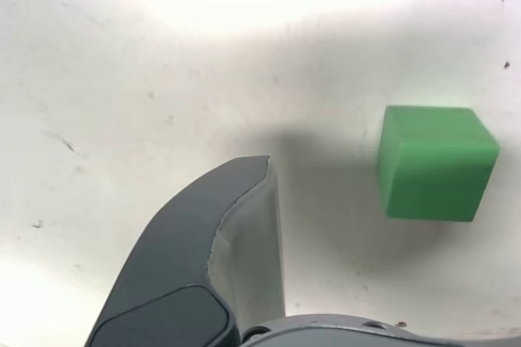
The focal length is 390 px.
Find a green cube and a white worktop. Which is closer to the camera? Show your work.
Green cube: pixel (435, 161), depth ~ 16.1 cm
White worktop: pixel (133, 75), depth ~ 19.5 cm
Comparison: 16.1 < 19.5
Closer to the camera: green cube
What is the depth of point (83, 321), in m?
0.33
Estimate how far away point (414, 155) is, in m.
0.16
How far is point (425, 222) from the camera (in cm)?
22.9
